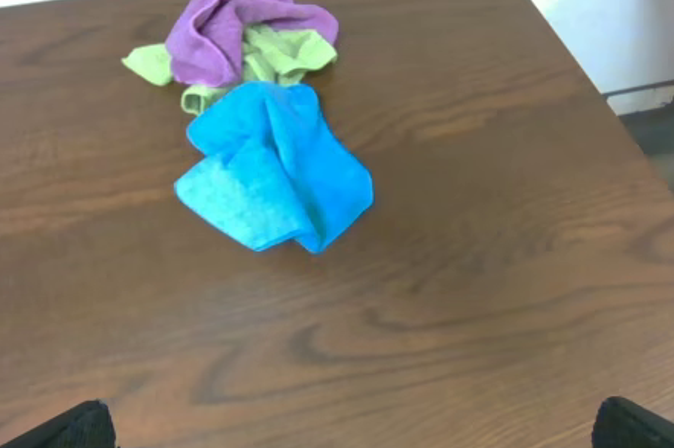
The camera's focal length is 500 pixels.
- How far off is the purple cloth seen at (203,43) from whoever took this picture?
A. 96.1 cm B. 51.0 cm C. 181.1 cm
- B
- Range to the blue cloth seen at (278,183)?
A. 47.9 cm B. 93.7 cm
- A
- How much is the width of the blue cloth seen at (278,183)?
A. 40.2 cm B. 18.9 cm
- B
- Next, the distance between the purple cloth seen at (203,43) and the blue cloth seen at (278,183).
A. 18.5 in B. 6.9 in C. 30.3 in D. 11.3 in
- B
